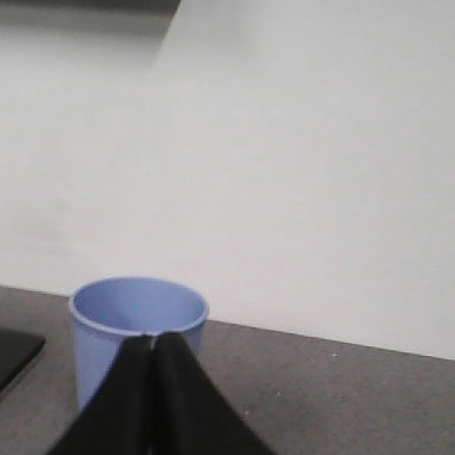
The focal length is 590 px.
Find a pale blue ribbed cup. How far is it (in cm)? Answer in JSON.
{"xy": [112, 309], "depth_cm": 38.0}
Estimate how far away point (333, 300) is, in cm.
55.1
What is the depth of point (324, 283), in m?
0.55
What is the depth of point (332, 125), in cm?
50.9
